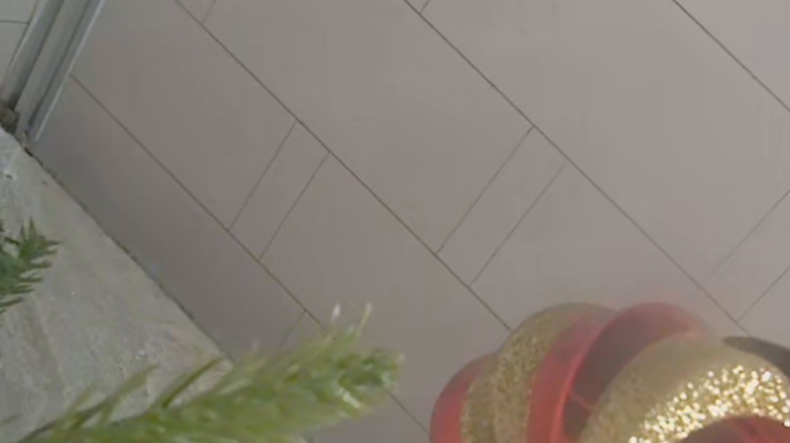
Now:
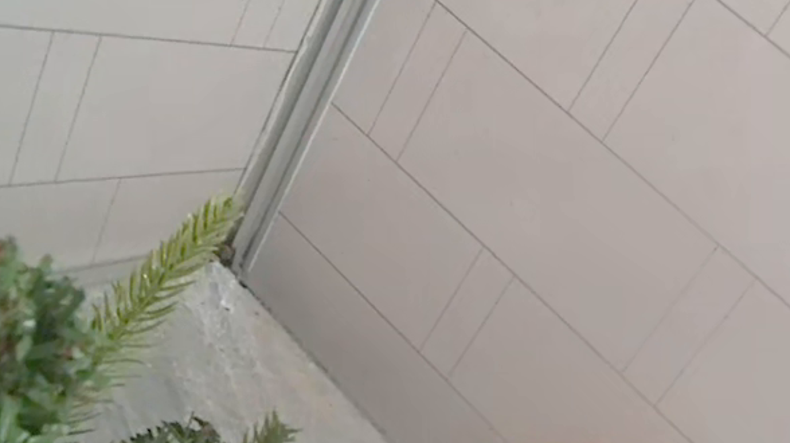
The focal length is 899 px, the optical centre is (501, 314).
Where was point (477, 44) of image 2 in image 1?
out of view
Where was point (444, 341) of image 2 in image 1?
[253, 219]
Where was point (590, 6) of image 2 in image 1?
out of view
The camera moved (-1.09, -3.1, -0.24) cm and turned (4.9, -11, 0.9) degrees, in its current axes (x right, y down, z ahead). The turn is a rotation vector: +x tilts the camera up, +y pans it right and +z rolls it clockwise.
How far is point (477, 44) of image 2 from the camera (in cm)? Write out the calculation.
In image 1: out of view, so can't triangulate
Depth by eye: about 76.2 cm
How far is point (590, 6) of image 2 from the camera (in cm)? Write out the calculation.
In image 1: out of view, so can't triangulate
Depth by eye: about 71.6 cm
